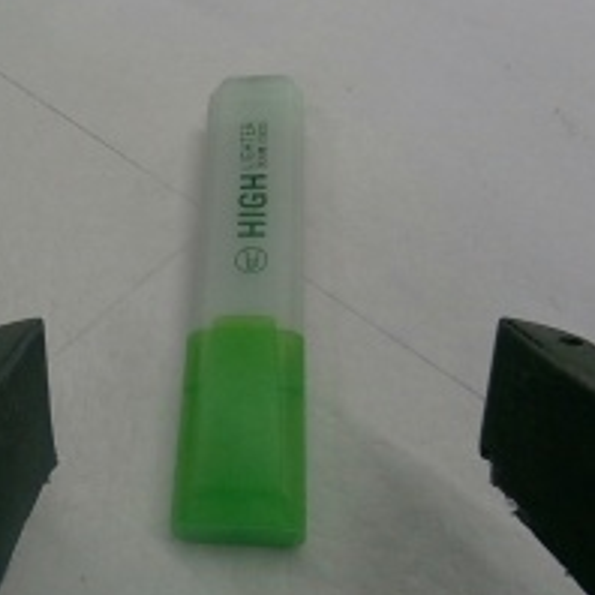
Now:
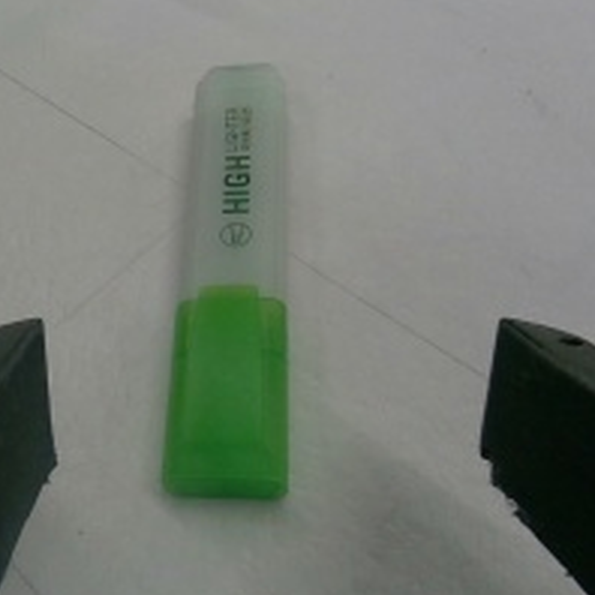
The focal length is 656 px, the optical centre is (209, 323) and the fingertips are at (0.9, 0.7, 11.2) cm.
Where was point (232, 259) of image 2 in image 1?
[247, 287]
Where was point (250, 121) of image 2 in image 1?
[267, 137]
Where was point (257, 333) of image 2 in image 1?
[273, 368]
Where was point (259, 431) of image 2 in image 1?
[275, 476]
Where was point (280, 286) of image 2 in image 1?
[298, 316]
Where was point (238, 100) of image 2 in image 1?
[254, 114]
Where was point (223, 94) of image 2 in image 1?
[238, 107]
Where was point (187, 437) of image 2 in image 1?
[198, 480]
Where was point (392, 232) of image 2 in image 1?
[414, 258]
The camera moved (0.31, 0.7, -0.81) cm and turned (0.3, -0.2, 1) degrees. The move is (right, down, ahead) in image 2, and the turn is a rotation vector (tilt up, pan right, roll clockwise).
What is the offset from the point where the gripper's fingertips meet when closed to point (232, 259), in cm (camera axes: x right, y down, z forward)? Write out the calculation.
Same point in image 1: (247, 287)
Lens distortion: small
With the camera's turn undone = (247, 287) rotated by (-0.3, 0.2, -1) degrees = (249, 290)
Shift in y = 290 − 259 = 31 px
Pixels from centre = 290 − 323 = -33 px
Depth = (focal length × move down − pixels from centre × move ahead) / shift = (656 × 0.7 − (-33) × (-0.81)) / 31 = (459.2 − 26.73) / 31 = 432.47 / 31 = 14.0 cm
Right of the camera = (x − centre x) × depth / focal length = (232 − 209) × 14.0 / 656 = 0.5 cm
Down from the camera = (y − centre y) × depth / focal length = (259 − 323) × 14.0 / 656 = -1.4 cm
From the fingertips = (right, down, depth) − fingertips = (0.5, -1.4, 14.0) − (0.9, 0.7, 11.2) = (-0.4, -2.1, 2.8) cm
Between the fingers? no
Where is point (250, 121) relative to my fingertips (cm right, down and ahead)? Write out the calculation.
Same point in image 1: (267, 137)
Lens distortion: small
With the camera's turn undone = (267, 137) rotated by (-0.3, 0.2, -1) degrees = (266, 140)
Shift in y = 140 − 121 = 19 px
Pixels from centre = 140 − 323 = -183 px
Depth = (focal length × move down − pixels from centre × move ahead) / shift = (656 × 0.7 − (-183) × (-0.81)) / 19 = (459.2 − 148.23) / 19 = 310.97 / 19 = 16.4 cm
Right of the camera = (x − centre x) × depth / focal length = (250 − 209) × 16.4 / 656 = 1.0 cm
Down from the camera = (y − centre y) × depth / focal length = (121 − 323) × 16.4 / 656 = -5.0 cm
From the fingertips = (right, down, depth) − fingertips = (1.0, -5.0, 16.4) − (0.9, 0.7, 11.2) = (0.1, -5.7, 5.2) cm
Between the fingers? no
